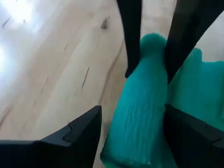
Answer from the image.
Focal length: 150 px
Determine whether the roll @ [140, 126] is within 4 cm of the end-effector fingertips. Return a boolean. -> true
